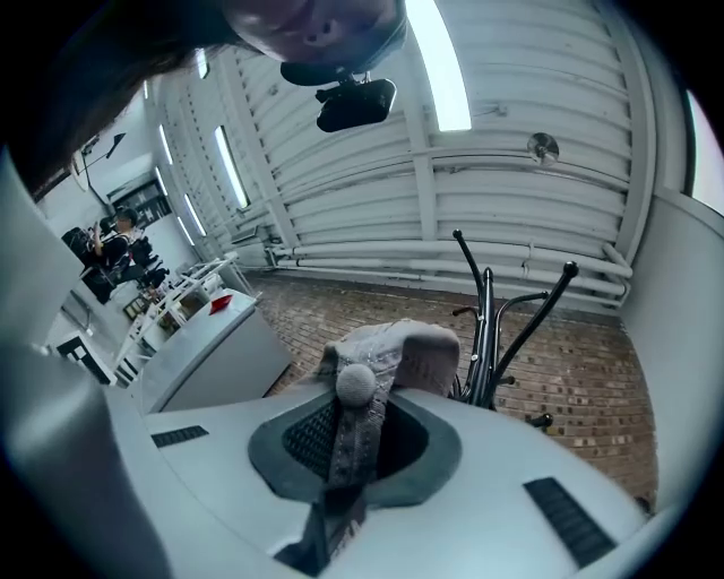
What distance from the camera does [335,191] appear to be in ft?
5.424

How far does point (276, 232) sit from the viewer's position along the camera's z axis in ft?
7.643

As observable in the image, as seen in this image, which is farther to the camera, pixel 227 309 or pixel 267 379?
pixel 267 379

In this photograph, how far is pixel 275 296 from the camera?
1989 mm

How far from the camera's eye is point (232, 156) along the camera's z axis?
1661mm

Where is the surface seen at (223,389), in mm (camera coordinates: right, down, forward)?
(-760, 514, 713)

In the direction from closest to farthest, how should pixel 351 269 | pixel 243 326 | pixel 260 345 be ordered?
pixel 243 326, pixel 260 345, pixel 351 269

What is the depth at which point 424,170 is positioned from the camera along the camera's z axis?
109.2cm

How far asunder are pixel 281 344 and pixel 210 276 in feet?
4.751

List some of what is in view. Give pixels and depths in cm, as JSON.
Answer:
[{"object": "cap", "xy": [362, 386], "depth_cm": 7.9}]

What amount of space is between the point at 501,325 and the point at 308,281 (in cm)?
199.2

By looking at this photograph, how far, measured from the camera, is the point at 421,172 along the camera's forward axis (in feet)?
3.616

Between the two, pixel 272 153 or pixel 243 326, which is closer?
pixel 243 326

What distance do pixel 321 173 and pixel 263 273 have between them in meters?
1.961

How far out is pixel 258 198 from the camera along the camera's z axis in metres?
2.023

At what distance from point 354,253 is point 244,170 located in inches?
79.32

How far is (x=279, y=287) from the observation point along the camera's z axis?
212.8cm

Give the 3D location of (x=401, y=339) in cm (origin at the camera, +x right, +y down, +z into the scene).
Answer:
(2.3, 2.6, 9.8)
